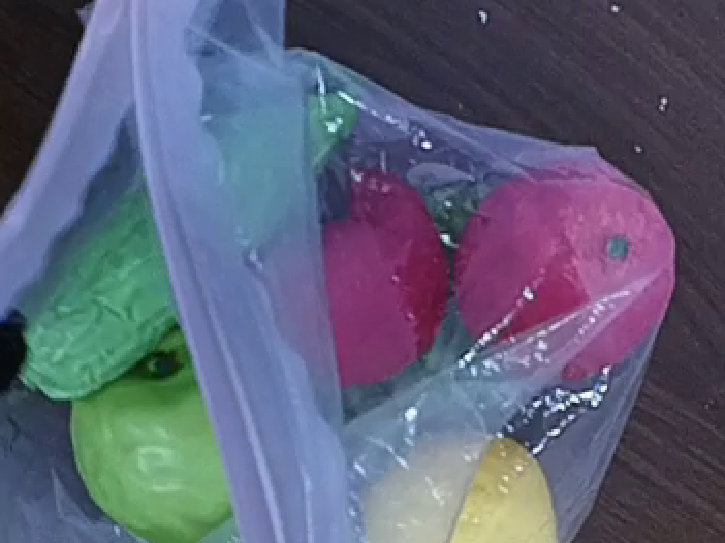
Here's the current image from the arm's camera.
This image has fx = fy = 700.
> What depth would a depth sensor at the camera report for the spot at (447,93)?
(a) 32.8cm
(b) 18.2cm
(a)
> What depth would a depth sensor at the camera report for the spot at (655,364)?
(a) 91.6cm
(b) 33.7cm
(c) 55.5cm
(b)
> What depth would a depth sensor at the camera report for the spot at (587,432)?
(a) 31.3cm
(b) 55.2cm
(a)
> What depth would a depth sensor at the camera report for the spot at (690,153)?
(a) 14.3cm
(b) 9.0cm
(c) 22.7cm
(d) 36.0cm
(d)
